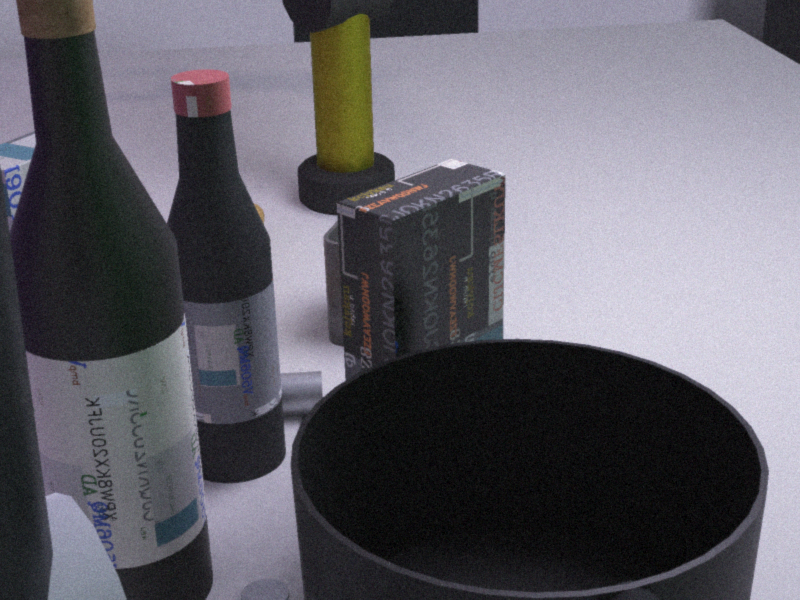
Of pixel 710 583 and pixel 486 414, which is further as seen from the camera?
pixel 486 414

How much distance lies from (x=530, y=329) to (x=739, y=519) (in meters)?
0.348

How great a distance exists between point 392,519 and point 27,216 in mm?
240

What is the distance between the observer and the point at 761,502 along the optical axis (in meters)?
0.480

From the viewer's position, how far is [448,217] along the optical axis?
0.602 m

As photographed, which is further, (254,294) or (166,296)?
(254,294)

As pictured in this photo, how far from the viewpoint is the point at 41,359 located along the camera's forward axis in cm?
53.1

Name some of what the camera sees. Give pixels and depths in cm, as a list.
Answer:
- bottle (105, 323): 52.0 cm

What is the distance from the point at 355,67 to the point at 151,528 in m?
0.572

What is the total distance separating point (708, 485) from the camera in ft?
1.871

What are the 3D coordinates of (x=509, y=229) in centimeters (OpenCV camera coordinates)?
(9.4, -6.0, 104.7)

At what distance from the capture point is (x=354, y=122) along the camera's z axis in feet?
3.497

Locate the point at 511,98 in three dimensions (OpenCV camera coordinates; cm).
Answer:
(12.8, -23.2, 140.7)

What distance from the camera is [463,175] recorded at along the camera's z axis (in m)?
0.625

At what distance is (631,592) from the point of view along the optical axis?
0.433m

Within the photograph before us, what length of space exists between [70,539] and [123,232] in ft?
0.513

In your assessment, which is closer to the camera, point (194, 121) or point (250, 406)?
point (194, 121)

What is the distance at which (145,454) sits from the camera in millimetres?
553
